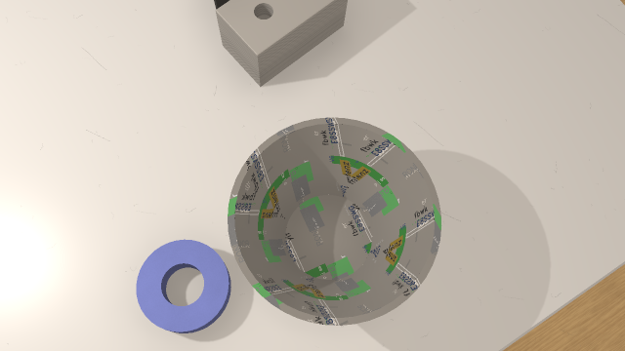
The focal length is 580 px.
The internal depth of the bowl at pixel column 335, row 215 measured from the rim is 6.7 cm.
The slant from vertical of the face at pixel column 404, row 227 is 27°.
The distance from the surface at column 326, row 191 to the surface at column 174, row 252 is 12.9 cm.
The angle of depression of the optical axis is 71°.
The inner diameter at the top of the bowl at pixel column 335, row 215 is 13.9 cm.
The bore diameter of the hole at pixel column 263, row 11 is 1.6 cm.
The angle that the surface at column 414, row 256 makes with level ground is 63°.
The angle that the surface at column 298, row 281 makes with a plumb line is 28°.
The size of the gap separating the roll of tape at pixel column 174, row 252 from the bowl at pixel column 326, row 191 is 3.3 cm.
